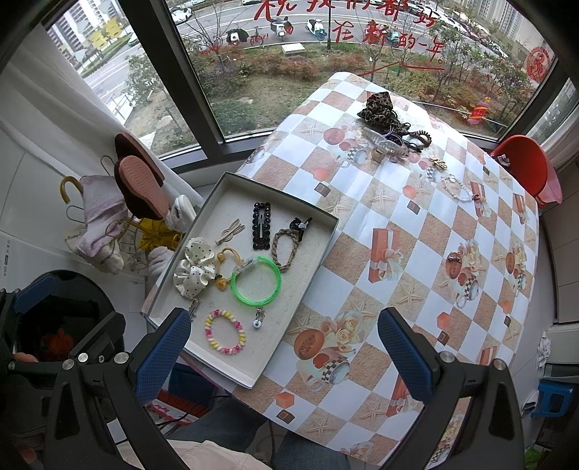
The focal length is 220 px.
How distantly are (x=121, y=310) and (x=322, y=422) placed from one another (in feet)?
2.802

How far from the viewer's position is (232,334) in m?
0.325

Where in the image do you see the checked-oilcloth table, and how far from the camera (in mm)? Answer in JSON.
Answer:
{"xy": [415, 225], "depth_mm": 352}

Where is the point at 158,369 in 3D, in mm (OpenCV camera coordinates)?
(-55, 54, 75)

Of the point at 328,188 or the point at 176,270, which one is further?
the point at 328,188

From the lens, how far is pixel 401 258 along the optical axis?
340mm

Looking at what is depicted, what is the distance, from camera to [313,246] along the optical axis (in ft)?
1.160

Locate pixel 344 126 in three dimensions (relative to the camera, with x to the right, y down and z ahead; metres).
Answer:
(0.131, -0.260, 0.417)

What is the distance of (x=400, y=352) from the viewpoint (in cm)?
8.6

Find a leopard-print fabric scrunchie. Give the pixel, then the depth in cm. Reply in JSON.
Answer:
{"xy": [378, 107], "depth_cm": 38.2}

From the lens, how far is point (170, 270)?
0.331 meters

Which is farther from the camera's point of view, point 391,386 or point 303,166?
point 303,166

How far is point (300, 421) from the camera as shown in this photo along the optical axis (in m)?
0.280

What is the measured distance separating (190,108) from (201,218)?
0.513 m

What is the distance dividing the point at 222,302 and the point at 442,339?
0.390 metres

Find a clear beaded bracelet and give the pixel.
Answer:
(457, 189)

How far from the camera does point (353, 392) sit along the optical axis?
0.289 metres

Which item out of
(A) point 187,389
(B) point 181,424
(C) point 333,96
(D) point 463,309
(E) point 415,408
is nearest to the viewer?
(E) point 415,408

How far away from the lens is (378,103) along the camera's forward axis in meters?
0.381

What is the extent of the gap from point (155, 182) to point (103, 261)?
0.273 meters
